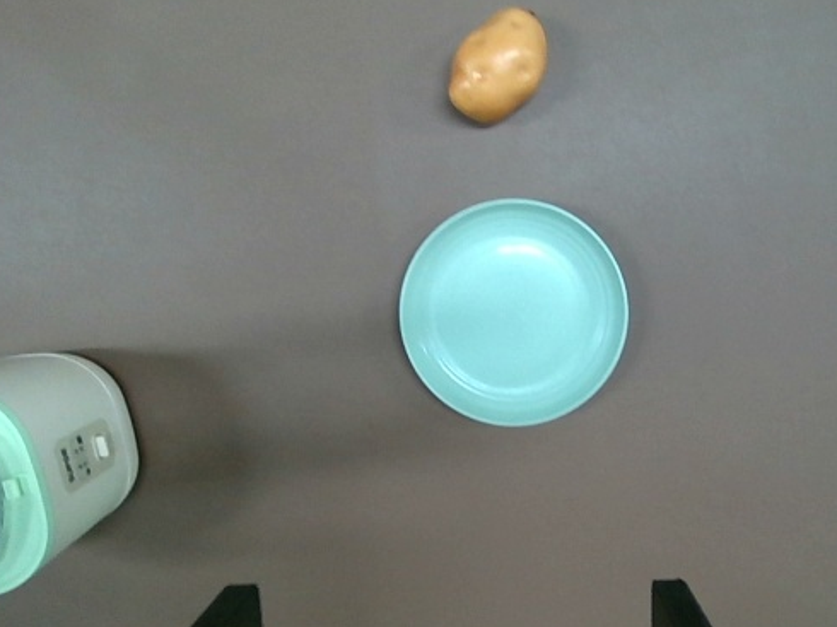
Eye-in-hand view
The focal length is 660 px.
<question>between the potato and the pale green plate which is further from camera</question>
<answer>pale green plate</answer>
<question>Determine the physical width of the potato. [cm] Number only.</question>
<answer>8.8</answer>
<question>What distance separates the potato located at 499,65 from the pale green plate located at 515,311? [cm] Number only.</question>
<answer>20.3</answer>
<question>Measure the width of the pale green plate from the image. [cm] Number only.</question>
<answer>19.8</answer>
